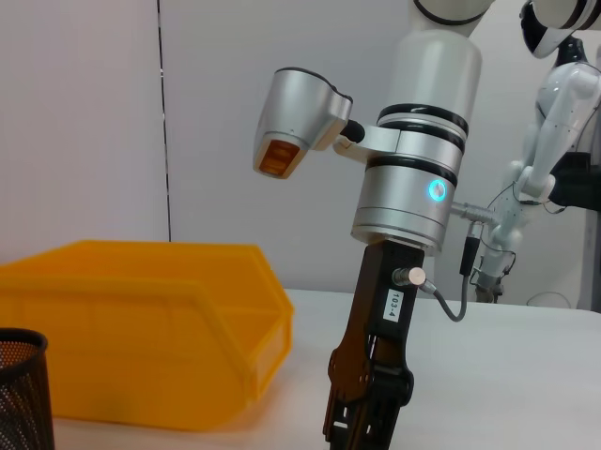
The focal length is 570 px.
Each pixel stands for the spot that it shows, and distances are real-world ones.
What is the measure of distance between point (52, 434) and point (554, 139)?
5.721ft

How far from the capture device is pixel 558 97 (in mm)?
1745

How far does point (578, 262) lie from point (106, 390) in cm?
211.0

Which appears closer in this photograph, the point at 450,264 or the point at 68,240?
the point at 68,240

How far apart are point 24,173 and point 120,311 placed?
246 millimetres

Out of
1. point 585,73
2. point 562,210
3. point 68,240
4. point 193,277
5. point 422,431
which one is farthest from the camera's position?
point 562,210

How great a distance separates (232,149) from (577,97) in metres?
1.301

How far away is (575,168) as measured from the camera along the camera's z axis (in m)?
1.960

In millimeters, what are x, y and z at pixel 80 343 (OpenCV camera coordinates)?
(-160, 87, 431)

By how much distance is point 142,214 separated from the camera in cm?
80.7

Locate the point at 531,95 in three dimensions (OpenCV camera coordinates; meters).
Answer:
(0.820, -0.461, 2.001)

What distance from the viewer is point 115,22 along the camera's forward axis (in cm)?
73.1

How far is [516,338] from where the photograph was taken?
622 millimetres

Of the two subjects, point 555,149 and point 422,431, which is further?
point 555,149

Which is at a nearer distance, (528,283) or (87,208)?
(87,208)

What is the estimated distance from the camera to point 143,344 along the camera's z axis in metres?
0.418

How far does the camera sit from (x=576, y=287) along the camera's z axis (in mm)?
2184

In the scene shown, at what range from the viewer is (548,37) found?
185.6 centimetres

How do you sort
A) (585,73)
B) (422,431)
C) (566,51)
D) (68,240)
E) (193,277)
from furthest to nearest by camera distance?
(566,51) → (585,73) → (68,240) → (193,277) → (422,431)

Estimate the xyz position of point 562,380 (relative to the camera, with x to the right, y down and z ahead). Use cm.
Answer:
(24.1, 13.7, 51.9)

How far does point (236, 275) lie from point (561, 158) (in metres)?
1.744

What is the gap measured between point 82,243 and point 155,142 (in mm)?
318

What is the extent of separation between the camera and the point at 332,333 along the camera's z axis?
0.647m
